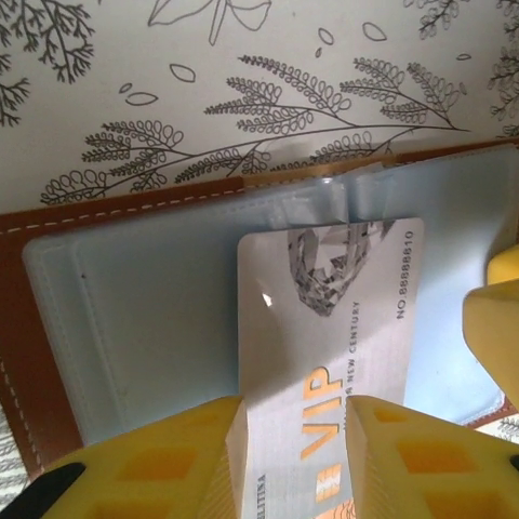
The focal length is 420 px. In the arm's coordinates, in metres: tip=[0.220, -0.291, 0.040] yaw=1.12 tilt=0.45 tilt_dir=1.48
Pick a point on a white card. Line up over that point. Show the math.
White card: pixel (327, 292)
Going straight down, the gripper lands at: (279, 390)
Error right in the image ~ 0.013 m
Error up in the image ~ 0.023 m
Image right, in the arm's axes = (cos(yaw), sin(yaw)) = (cos(1.12), sin(1.12)) = (0.436, 0.900)
Image up, in the arm's axes = (-sin(yaw), cos(yaw)) = (-0.900, 0.436)
Move = error right * image right + error up * image up = 0.013 * (0.436, 0.900) + 0.023 * (-0.900, 0.436) = (-0.015, 0.022) m
Goal = tip + move = (0.220, -0.291) + (-0.015, 0.022) = (0.205, -0.269) m
Distance to move = sqrt((-0.015)**2 + 0.022**2) = 0.027 m
Lined up before moving (within 0.02 m)? 0.027 >= 0.02, so no
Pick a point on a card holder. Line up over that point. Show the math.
Card holder: pixel (63, 242)
Going straight down, the gripper lands at: (279, 390)
Error right in the image ~ -0.042 m
Error up in the image ~ 0.040 m
Image right, in the arm's axes = (cos(yaw), sin(yaw)) = (cos(1.12), sin(1.12)) = (0.436, 0.900)
Image up, in the arm's axes = (-sin(yaw), cos(yaw)) = (-0.900, 0.436)
Move = error right * image right + error up * image up = -0.042 * (0.436, 0.900) + 0.040 * (-0.900, 0.436) = (-0.054, -0.020) m
Goal = tip + move = (0.220, -0.291) + (-0.054, -0.020) = (0.166, -0.311) m
Distance to move = sqrt((-0.054)**2 + (-0.020)**2) = 0.058 m
Lined up before moving (within 0.02 m)? 0.058 >= 0.02, so no
